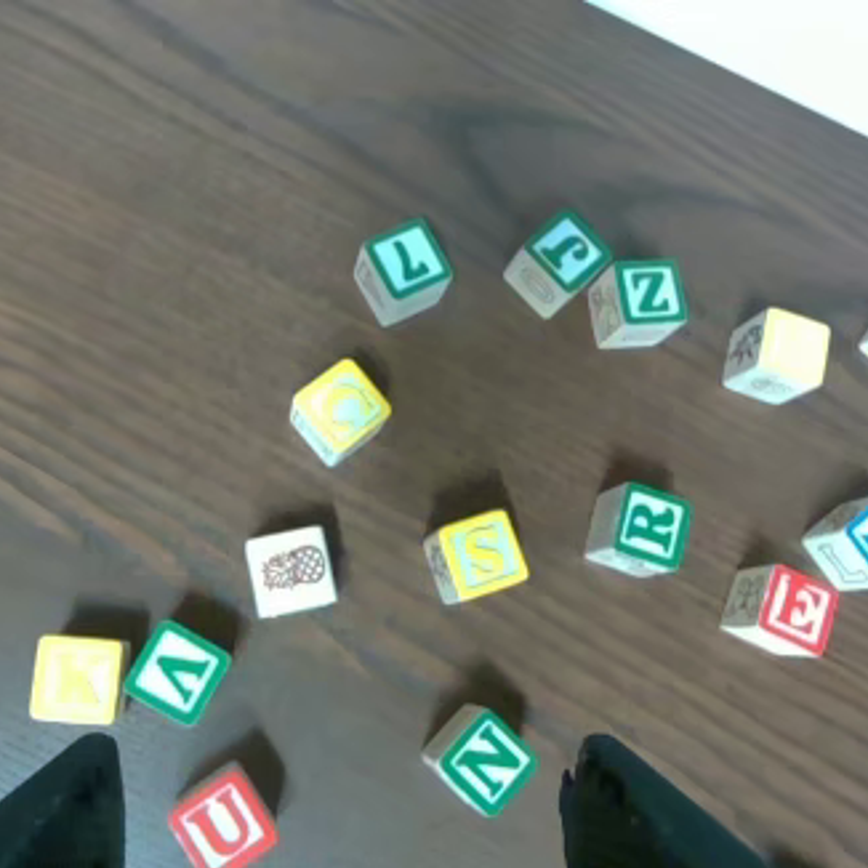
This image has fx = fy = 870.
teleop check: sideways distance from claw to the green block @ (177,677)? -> 6.0 centimeters to the left
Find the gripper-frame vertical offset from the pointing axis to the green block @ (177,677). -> 13.5 centimeters down
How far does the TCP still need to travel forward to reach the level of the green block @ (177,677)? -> 18.5 centimeters
